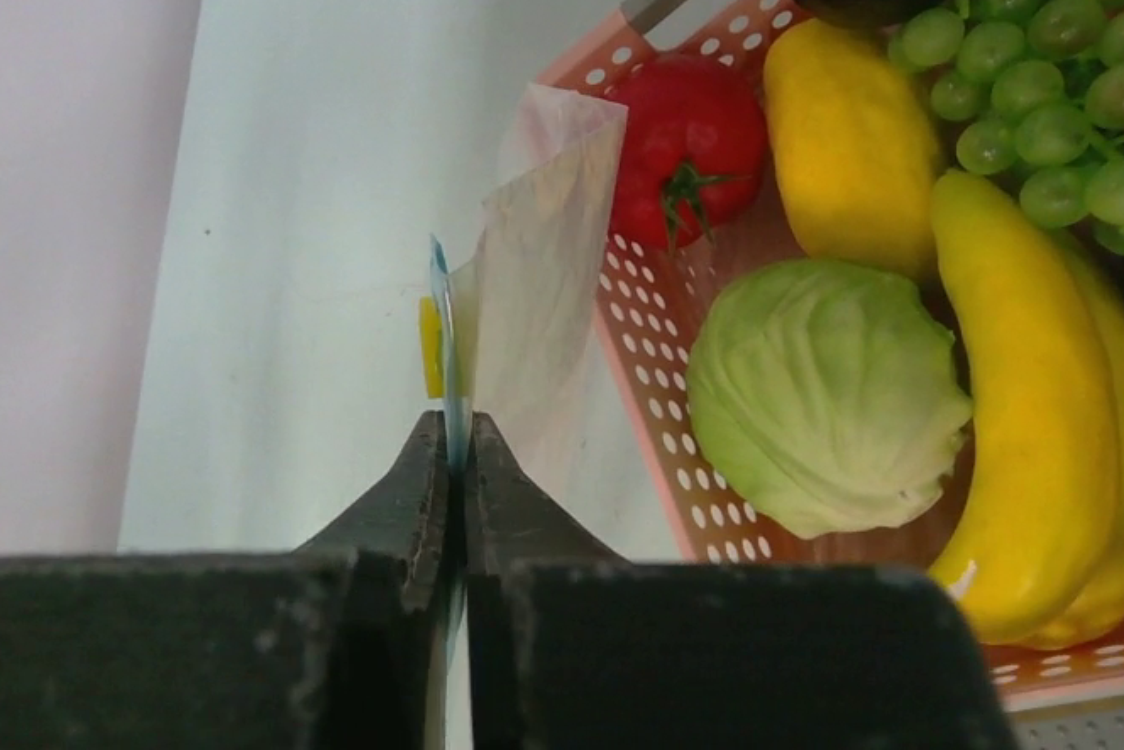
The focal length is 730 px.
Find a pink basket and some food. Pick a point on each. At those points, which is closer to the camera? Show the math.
Pink basket: at (633, 336), depth: about 30.7 cm
Food: at (823, 395), depth: about 22.8 cm
Compare the depths: 22.8 < 30.7
Closer: food
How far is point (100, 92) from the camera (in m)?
0.747
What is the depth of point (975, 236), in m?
0.231
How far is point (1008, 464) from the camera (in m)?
0.211
